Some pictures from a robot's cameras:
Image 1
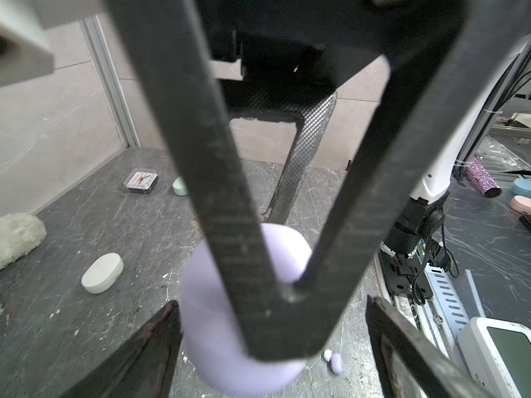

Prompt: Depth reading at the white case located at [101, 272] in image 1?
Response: about 37.3 centimeters

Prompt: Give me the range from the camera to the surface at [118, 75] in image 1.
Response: about 66.1 centimeters

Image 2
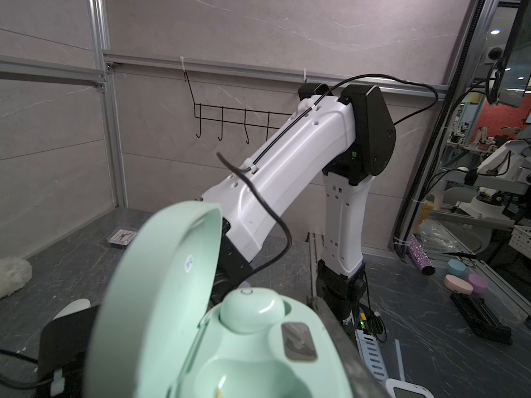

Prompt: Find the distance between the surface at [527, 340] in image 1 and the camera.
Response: about 27.1 centimeters

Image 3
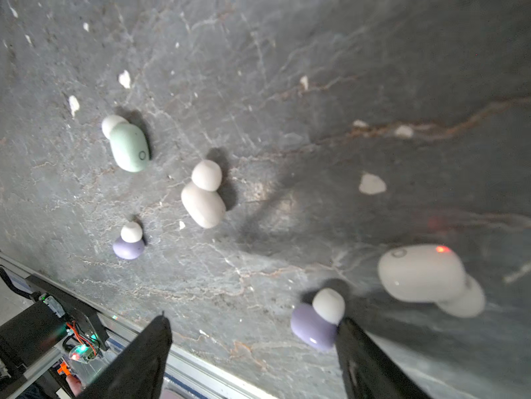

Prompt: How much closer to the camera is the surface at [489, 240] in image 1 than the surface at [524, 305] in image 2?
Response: 15.4 centimeters

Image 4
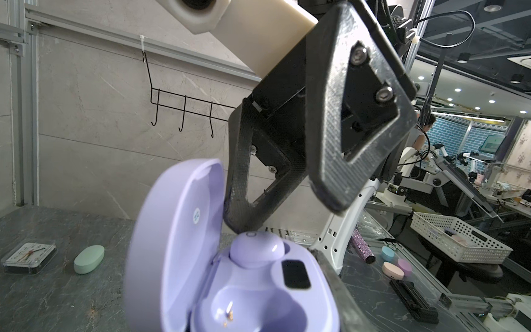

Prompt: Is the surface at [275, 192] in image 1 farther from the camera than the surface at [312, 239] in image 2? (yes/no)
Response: no

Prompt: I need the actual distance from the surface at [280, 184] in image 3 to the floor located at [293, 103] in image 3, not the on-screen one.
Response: about 2.8 centimeters

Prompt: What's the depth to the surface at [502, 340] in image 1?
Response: about 27.3 centimeters

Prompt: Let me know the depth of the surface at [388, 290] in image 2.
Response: about 60.0 centimeters

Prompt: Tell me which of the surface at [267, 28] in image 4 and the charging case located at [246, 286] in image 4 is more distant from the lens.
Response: the surface at [267, 28] in image 4

